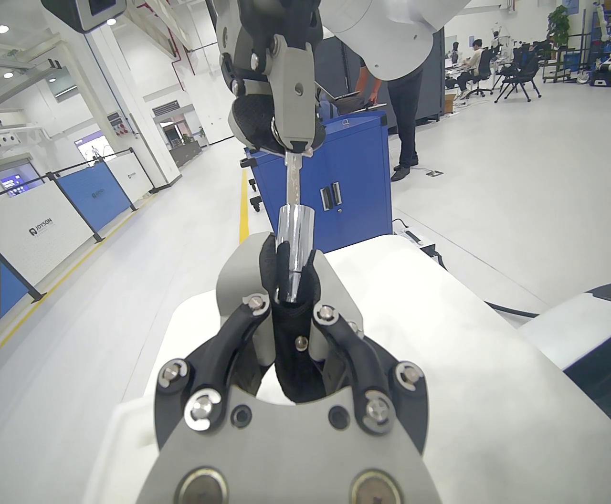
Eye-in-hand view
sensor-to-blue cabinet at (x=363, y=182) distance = 1.096m
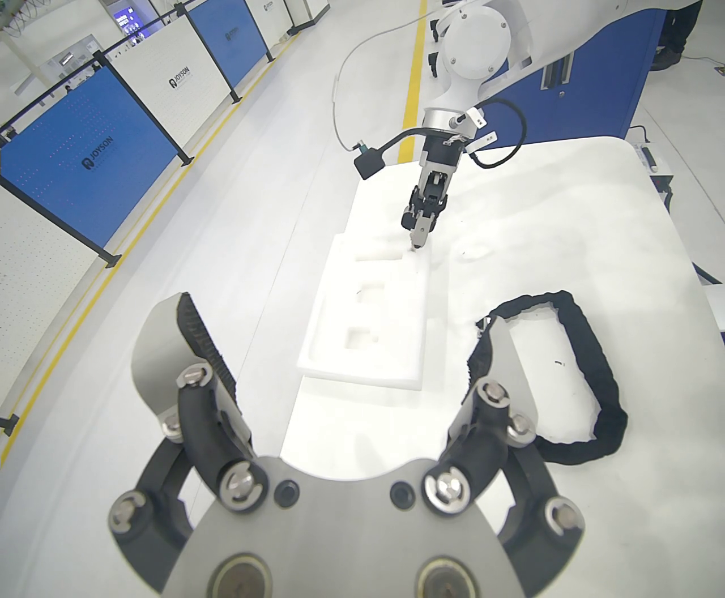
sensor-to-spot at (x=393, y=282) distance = 0.484m
